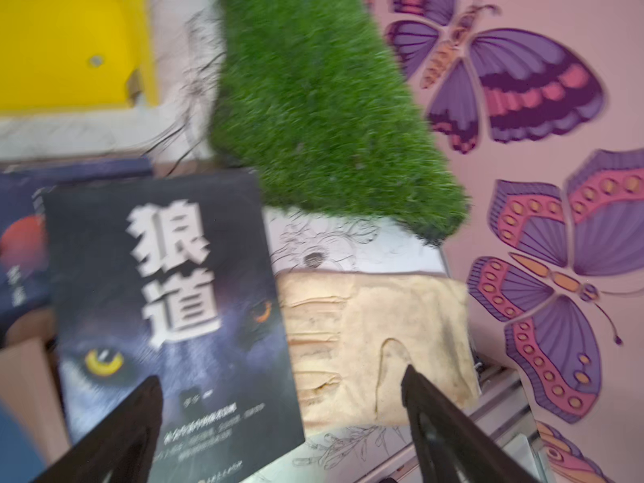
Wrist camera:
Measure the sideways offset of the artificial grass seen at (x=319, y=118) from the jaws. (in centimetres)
Roughly 3.2 cm to the right.
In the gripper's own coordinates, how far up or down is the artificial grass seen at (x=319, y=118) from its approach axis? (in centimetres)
Shift 6.6 cm up.
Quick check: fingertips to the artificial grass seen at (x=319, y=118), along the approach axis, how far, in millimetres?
228 mm along the approach axis.
